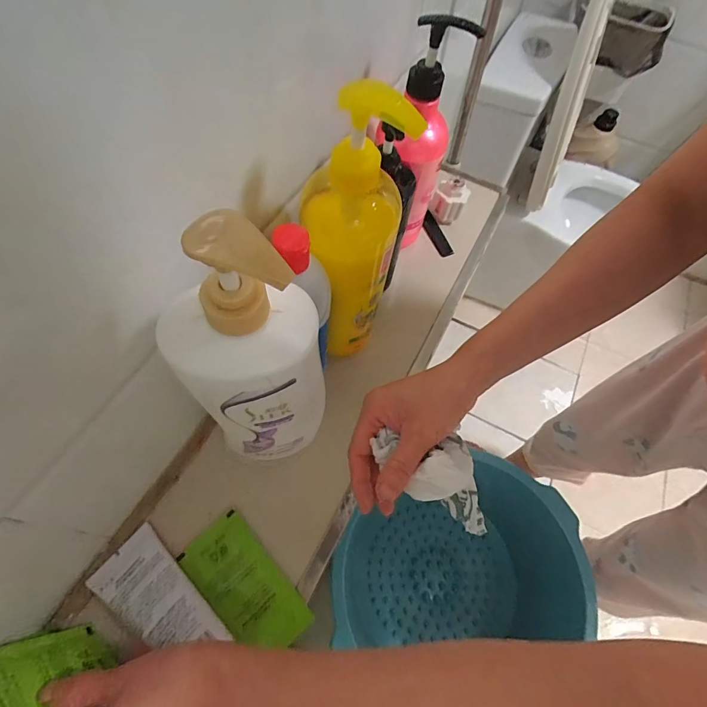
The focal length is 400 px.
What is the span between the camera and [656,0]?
1087mm

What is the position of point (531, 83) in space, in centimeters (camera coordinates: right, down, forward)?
(40.8, -61.8, 92.0)

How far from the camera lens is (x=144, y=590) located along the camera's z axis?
1.070 feet

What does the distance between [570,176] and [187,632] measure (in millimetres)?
1289

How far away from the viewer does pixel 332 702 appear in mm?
213

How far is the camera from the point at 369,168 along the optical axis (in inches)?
11.09

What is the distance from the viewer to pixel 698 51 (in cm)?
116.3

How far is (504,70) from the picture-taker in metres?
0.902

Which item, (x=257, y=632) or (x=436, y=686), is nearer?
(x=436, y=686)

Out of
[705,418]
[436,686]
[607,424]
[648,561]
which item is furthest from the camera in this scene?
[607,424]

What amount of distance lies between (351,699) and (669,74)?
1.717 m

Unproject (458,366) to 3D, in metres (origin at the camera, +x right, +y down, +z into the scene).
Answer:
(0.079, 0.010, 0.301)

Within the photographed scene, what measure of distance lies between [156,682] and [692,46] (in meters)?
1.792

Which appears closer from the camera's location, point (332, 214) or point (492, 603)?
point (332, 214)

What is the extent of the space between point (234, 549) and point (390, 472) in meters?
0.178

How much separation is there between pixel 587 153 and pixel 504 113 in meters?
0.764

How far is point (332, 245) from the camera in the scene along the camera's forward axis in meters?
0.308

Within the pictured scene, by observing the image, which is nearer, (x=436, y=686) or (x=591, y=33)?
(x=436, y=686)

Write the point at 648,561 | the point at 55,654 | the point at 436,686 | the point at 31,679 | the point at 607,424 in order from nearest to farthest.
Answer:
the point at 436,686, the point at 31,679, the point at 55,654, the point at 648,561, the point at 607,424

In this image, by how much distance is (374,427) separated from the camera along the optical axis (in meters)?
0.308

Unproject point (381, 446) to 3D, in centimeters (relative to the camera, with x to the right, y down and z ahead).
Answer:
(2.1, 7.0, 30.2)

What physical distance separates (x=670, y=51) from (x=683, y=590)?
4.754ft

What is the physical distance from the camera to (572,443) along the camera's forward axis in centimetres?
69.6
